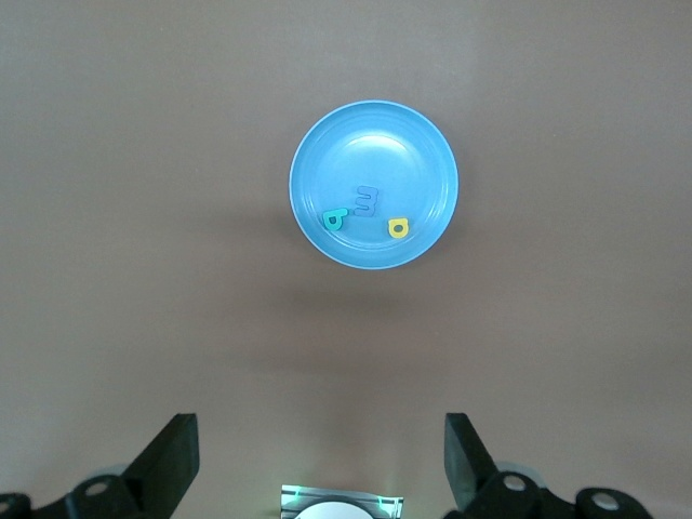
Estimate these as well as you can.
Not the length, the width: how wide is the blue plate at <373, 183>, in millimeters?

197 millimeters

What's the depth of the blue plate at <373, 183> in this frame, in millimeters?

508 millimeters

